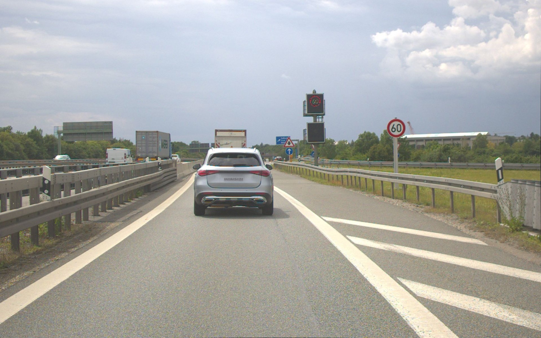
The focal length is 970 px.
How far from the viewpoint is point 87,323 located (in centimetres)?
864

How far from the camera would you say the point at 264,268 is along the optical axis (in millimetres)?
12697

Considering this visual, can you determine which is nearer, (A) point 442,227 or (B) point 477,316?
(B) point 477,316

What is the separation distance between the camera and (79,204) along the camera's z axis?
55.9 ft

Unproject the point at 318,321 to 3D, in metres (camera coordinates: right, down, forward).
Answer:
(0.46, 1.41, 8.76)

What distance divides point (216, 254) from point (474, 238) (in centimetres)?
538

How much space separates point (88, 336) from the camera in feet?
26.7

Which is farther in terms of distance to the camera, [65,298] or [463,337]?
[65,298]

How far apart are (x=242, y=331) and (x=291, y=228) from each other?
37.8 ft

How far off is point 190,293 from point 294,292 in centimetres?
115

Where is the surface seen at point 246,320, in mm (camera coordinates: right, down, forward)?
(-199, 1401, 8785)

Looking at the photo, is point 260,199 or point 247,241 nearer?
point 247,241

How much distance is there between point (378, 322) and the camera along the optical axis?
872 centimetres

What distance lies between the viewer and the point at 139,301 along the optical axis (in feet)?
32.7

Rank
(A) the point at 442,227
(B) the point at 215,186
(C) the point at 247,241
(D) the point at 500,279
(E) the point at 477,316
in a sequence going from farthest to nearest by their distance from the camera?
(B) the point at 215,186 > (A) the point at 442,227 > (C) the point at 247,241 > (D) the point at 500,279 > (E) the point at 477,316

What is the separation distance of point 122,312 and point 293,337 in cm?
203

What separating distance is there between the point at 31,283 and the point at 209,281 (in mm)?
2138

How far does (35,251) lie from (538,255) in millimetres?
7857

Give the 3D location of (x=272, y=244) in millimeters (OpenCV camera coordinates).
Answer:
(55, 1330, 16305)

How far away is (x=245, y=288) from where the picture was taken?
10.9 m

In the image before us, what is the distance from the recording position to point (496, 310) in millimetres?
9350

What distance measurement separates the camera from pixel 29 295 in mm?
10424

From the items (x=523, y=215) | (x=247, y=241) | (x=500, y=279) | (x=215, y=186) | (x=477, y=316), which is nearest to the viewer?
(x=477, y=316)
